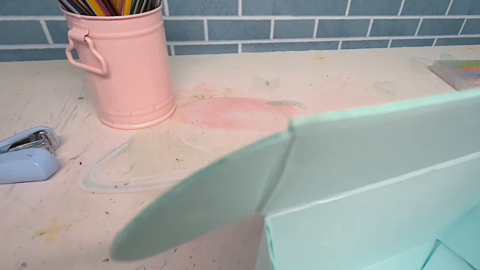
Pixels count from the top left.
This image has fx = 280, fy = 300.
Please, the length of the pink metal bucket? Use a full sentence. At its longest, the pink metal bucket measures roughly 11.4 cm.
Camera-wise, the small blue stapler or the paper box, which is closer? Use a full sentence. In the comparison between the small blue stapler and the paper box, the closer to the camera is the paper box.
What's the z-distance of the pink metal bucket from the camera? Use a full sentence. The pink metal bucket has a depth from the camera of 28.2 cm.
